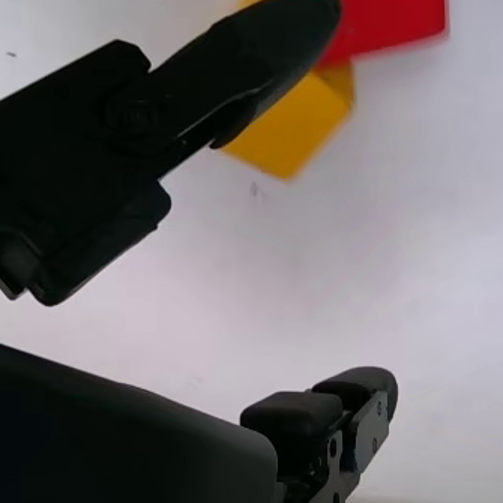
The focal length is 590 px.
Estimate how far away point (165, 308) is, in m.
0.426
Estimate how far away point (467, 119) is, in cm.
27.0
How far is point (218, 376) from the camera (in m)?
0.499
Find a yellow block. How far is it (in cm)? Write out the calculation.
Location: (295, 128)
Endpoints: (256, 165), (353, 80)
Size in pixels = √((353 − 256)² + (165 − 80)²) = 129 px
True size ≈ 4.9 cm
Distance = focal length × true size / size in pixels = 590 × 4.9 / 129 = 22.4 cm
